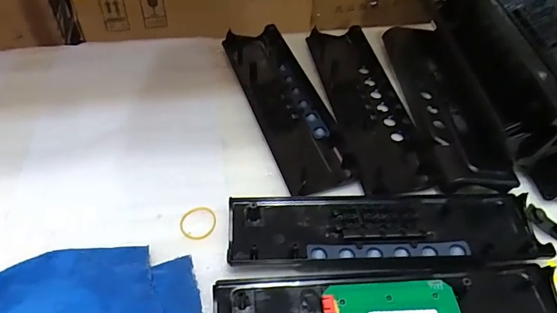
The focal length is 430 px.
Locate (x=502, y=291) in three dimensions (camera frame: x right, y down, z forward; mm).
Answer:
(167, 100, 324)

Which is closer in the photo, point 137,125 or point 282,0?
point 137,125

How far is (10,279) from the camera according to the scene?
0.985 feet

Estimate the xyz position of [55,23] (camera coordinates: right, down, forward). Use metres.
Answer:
(-0.579, -0.345, 1.130)

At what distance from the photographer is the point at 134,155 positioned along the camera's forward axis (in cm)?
40.1

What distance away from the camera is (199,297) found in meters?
0.312

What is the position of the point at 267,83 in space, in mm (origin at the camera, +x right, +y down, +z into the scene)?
(-12, -80, 479)

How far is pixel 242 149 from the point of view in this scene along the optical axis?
1.353 feet

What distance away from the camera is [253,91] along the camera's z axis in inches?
18.51

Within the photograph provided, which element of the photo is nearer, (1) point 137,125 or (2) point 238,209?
(2) point 238,209

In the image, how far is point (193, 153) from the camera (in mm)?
408

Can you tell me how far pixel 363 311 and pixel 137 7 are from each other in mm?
872

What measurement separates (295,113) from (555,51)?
0.242 m

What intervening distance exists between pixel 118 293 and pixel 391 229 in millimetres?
213

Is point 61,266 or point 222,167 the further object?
point 222,167

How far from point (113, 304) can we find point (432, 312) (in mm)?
222

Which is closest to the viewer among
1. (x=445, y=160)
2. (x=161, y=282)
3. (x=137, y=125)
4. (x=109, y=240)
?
(x=161, y=282)

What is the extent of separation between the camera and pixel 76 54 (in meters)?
0.495

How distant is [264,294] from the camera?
31.6 cm

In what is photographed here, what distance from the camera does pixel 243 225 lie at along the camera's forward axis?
1.173 feet

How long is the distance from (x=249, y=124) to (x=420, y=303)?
22.7 cm

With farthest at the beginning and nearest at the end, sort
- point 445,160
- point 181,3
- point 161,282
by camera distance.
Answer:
1. point 181,3
2. point 445,160
3. point 161,282

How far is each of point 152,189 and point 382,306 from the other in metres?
0.210
